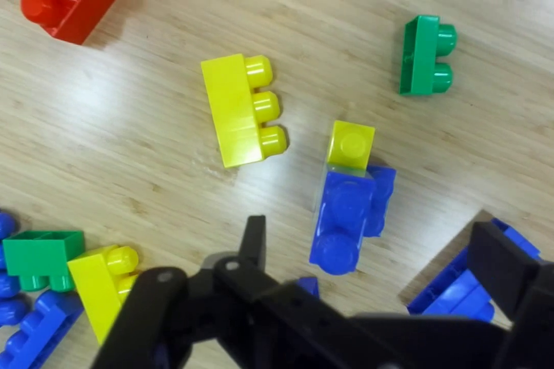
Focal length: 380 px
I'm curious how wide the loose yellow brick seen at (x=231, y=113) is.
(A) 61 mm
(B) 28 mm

(A)

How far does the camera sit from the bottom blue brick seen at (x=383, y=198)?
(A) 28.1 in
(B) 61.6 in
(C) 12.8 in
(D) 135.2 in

(C)

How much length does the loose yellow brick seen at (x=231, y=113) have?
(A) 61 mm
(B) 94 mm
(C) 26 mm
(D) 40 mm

(B)

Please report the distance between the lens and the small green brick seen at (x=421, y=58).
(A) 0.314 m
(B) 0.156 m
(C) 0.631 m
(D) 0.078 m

(A)

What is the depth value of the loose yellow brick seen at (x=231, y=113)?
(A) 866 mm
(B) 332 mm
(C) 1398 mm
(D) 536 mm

(B)

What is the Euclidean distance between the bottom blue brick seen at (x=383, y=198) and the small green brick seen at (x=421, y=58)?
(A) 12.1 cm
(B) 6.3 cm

(A)

